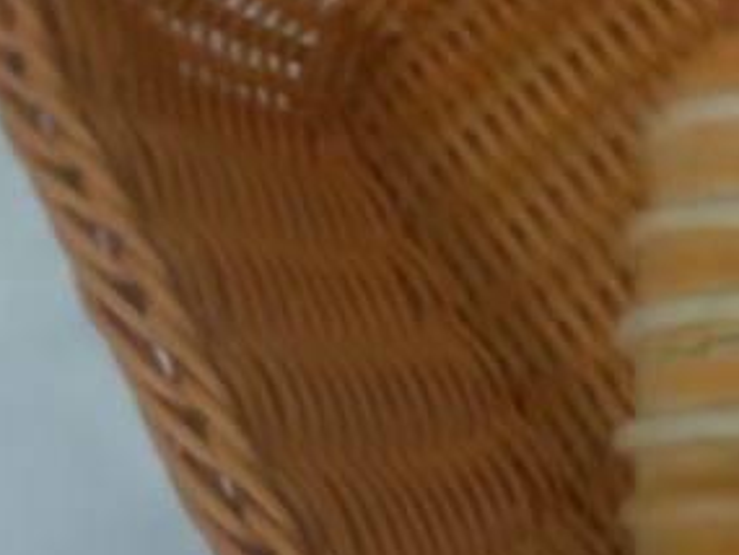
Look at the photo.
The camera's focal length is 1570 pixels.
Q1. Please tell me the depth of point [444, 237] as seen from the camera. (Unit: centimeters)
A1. 33.1 cm

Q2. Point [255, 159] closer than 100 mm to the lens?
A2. nope

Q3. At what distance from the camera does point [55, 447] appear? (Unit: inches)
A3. 14.7 in

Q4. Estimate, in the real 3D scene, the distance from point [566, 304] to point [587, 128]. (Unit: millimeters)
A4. 38 mm

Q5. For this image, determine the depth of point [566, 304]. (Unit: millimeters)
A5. 316 mm

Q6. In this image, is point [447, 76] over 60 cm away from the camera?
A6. nope

